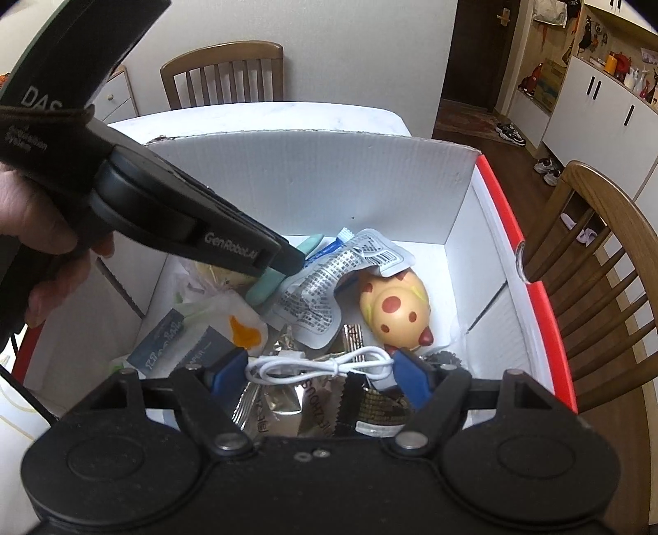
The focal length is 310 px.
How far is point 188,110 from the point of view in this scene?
49.0 cm

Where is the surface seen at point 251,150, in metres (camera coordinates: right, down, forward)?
(-0.055, -0.100, 0.216)

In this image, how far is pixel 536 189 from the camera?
5.416 ft

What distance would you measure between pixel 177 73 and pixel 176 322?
1097mm

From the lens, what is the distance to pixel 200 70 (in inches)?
34.34

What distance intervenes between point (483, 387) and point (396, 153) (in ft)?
0.595

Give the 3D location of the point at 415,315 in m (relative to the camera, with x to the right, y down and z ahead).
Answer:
(0.057, 0.021, 0.180)

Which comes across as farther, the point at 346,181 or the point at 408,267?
the point at 346,181

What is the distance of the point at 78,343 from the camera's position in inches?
5.87

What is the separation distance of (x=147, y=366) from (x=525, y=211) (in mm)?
1950

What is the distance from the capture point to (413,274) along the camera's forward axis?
0.207m

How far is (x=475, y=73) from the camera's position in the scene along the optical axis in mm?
2045

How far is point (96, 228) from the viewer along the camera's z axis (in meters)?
0.100

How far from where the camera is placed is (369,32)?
803mm

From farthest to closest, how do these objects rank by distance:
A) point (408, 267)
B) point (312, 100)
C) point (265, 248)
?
1. point (312, 100)
2. point (408, 267)
3. point (265, 248)

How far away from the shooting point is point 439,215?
25.3 centimetres

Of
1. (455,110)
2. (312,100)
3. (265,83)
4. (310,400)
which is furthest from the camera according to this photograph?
(455,110)

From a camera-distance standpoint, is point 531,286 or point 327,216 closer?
point 531,286

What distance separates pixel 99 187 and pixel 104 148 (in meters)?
0.016

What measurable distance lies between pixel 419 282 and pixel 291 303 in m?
0.090

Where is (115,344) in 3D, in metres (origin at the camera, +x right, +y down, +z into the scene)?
(-0.158, 0.048, 0.192)

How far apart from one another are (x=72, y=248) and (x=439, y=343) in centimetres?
24.5

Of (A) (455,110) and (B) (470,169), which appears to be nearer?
(B) (470,169)
